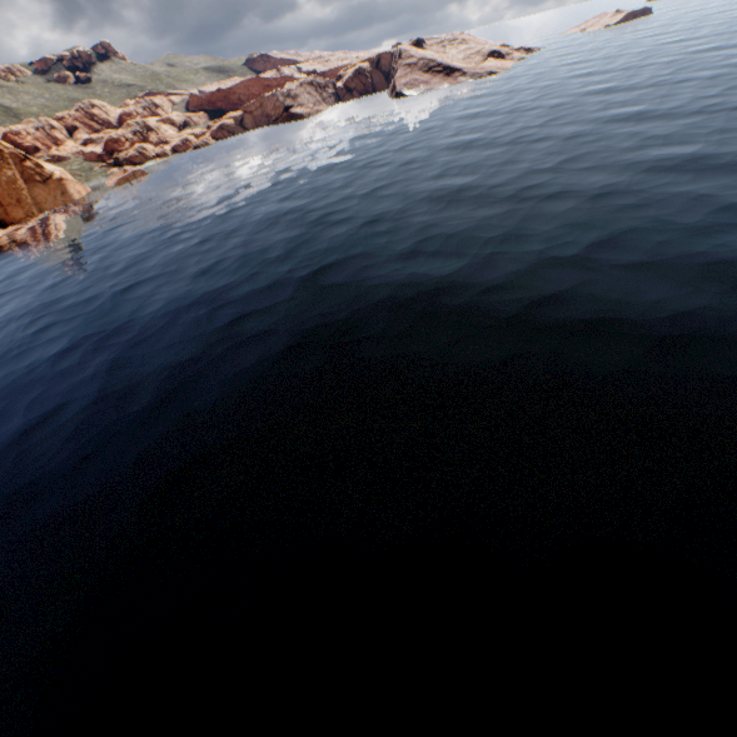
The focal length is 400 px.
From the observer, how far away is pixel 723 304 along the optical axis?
65.8 feet

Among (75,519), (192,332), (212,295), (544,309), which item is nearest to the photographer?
(75,519)

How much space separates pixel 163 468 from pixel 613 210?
115ft

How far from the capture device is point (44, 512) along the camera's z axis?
18592mm

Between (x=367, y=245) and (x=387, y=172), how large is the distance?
76.1 ft

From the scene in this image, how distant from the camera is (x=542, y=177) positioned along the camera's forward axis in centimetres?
3943

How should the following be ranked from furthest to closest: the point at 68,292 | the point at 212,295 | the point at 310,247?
the point at 68,292 > the point at 310,247 > the point at 212,295

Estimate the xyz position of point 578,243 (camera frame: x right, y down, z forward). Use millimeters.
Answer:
(14602, -8680, 27858)

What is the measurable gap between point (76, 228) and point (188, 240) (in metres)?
32.2

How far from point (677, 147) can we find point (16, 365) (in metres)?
60.6

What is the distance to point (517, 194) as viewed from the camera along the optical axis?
37.2m

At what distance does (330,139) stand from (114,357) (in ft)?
227

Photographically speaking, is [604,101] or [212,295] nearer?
[212,295]

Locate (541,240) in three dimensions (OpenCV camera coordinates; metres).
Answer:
(12.60, -9.30, 29.27)

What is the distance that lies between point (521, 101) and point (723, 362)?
7115 centimetres

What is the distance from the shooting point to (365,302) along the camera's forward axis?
2763 centimetres

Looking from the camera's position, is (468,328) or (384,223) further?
(384,223)

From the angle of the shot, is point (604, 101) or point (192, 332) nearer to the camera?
point (192, 332)

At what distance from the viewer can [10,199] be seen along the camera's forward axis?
76859mm

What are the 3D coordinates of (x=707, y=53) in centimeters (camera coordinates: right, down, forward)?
(5874, -5458, 6995)

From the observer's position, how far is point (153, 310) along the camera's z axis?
33777 millimetres

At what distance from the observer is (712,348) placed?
1797 cm

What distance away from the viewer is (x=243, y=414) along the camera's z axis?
21090 mm
